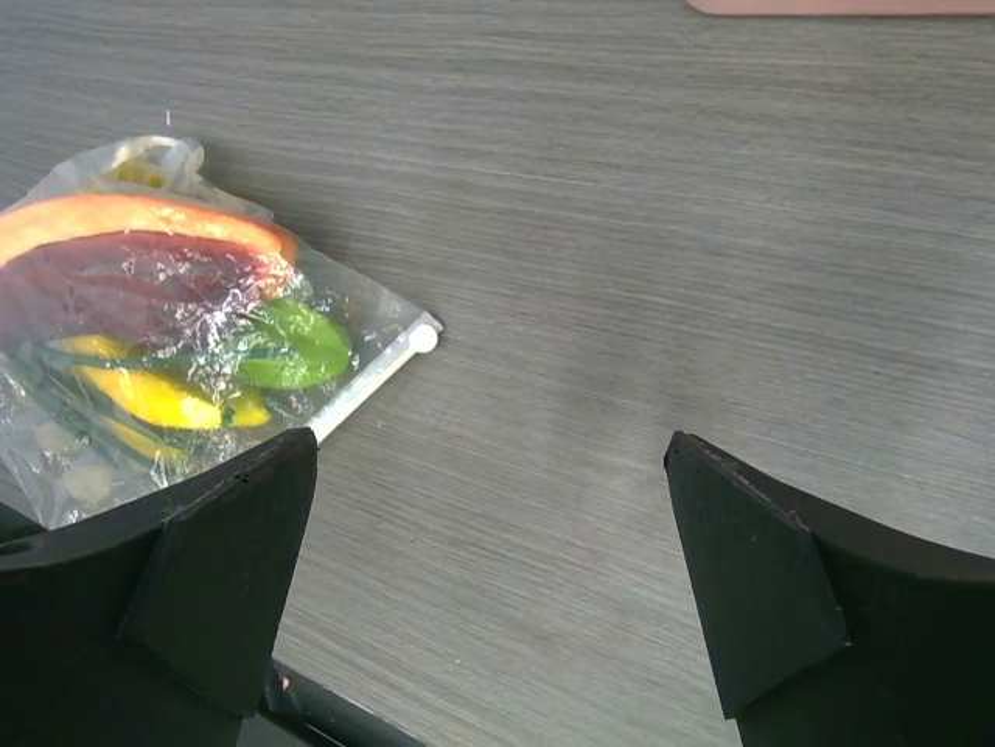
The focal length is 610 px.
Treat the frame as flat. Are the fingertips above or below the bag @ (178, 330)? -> Below.
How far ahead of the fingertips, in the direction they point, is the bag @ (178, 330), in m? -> 0.149 m.
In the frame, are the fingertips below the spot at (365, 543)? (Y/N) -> N.
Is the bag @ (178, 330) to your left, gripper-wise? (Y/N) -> Y.
